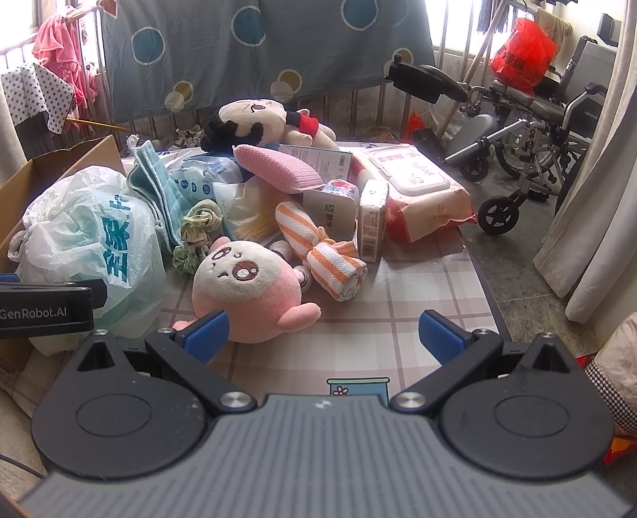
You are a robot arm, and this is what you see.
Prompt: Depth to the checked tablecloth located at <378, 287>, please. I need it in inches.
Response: About 12.4in

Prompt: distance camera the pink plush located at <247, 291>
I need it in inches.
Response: About 8.0in

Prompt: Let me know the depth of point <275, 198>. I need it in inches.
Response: About 13.7in

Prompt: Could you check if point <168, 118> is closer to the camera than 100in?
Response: Yes

